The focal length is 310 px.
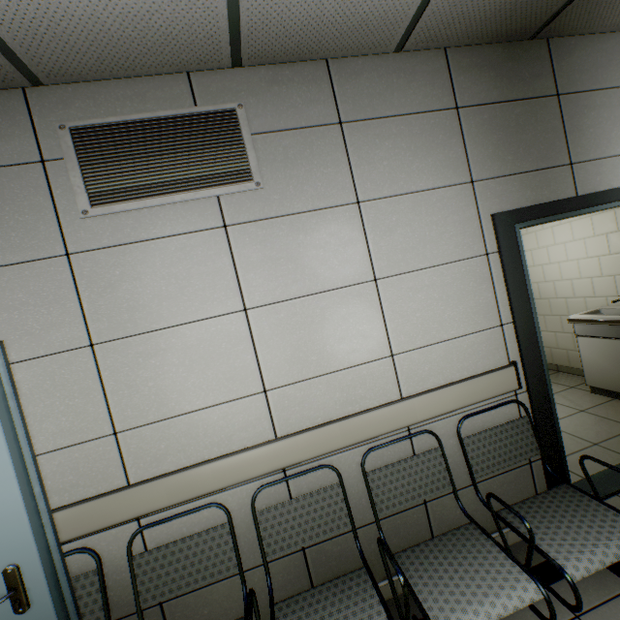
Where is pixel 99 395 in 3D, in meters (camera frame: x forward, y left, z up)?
(1.64, 1.12, -0.45)

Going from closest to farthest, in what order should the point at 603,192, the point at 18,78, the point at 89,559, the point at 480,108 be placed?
the point at 18,78 < the point at 89,559 < the point at 480,108 < the point at 603,192

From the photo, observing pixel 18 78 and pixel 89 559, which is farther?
pixel 89 559

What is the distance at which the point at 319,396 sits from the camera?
6.12 feet

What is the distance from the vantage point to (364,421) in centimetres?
187

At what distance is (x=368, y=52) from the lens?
188cm

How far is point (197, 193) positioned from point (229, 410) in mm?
1230

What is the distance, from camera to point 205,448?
174cm

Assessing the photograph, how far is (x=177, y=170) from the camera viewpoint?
1.70m

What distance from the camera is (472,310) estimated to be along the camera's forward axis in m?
2.06

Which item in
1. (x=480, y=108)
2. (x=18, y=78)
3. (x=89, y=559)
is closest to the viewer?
(x=18, y=78)

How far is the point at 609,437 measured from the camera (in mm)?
2912

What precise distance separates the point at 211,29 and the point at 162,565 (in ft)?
8.86

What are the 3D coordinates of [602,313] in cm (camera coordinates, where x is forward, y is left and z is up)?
(372, -351, -4)

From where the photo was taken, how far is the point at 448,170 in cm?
202

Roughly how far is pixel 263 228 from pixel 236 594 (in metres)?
2.11

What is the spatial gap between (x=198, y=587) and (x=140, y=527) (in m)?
0.50

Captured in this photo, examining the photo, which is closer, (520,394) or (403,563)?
(403,563)

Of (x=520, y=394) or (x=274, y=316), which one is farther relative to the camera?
(x=520, y=394)

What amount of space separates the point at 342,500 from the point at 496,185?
2.24m

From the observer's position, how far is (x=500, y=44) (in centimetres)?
209

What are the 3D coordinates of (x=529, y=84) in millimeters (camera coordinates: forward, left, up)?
(2137, -1512, 1552)

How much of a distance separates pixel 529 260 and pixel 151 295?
5.13 m
